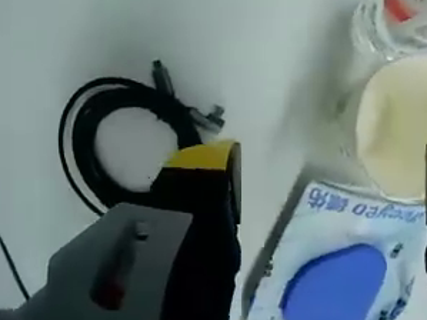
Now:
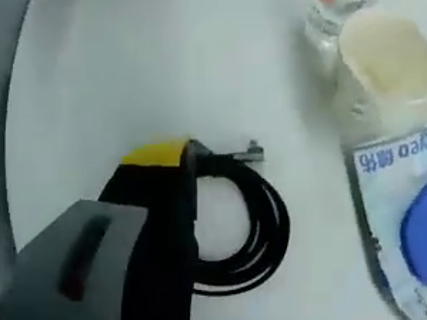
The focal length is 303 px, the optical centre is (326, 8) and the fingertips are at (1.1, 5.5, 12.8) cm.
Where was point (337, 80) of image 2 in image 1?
[346, 105]
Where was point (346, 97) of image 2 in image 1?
[338, 135]
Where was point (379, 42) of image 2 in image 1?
[413, 103]
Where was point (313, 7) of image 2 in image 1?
[373, 5]
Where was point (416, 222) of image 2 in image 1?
[320, 270]
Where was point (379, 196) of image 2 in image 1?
[303, 232]
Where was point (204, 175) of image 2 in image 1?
[140, 107]
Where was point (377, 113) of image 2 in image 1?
[360, 167]
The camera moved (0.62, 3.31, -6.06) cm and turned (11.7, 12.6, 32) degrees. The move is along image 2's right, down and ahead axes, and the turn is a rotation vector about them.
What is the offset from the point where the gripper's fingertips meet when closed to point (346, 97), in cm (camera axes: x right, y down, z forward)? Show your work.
Match in image 1: (338, 135)
Lens distortion: small
Without the rotation = (338, 135) rotated by (-11.7, -12.6, -32) degrees = (363, 200)
Parallax in y = 200 - 97 = 103 px
Pixels from centre = 200 - 8 = 192 px
Depth = (focal length · move down - pixels from centre · move ahead) / parallax = (303 · 3.31 - 192 · (-6.06)) / 103 = (1002.93 - (-1163.52)) / 103 = 2166.45 / 103 = 21.0 cm
Right of the camera ≈ 1.4 cm
Down from the camera ≈ 6.4 cm
From the fingertips = (right, down, depth) - fingertips = (1.4, 6.4, 21.0) - (1.1, 5.5, 12.8) = (0.3, 0.9, 8.2) cm
Between the fingers? no
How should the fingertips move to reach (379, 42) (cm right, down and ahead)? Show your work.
Match in image 1: (413, 103)
Lens distortion: small
Without the rotation = (413, 103) rotated by (-11.7, -12.6, -32) degrees = (405, 120)
Parallax in y = 120 - 42 = 78 px
Pixels from centre = 120 - 8 = 112 px
Depth = (focal length · move down - pixels from centre · move ahead) / parallax = (303 · 3.31 - 112 · (-6.06)) / 78 = (1002.93 - (-678.72)) / 78 = 1681.65 / 78 = 21.6 cm
Right of the camera = (x - centre x) · depth / focal length = (379 - 326) · 21.6 / 303 = 3.8 cm
Down from the camera = (y - centre y) · depth / focal length = (42 - 8) · 21.6 / 303 = 2.4 cm
From the fingertips = (right, down, depth) - fingertips = (3.8, 2.4, 21.6) - (1.1, 5.5, 12.8) = (2.7, -3.1, 8.8) cm
Between the fingers? no
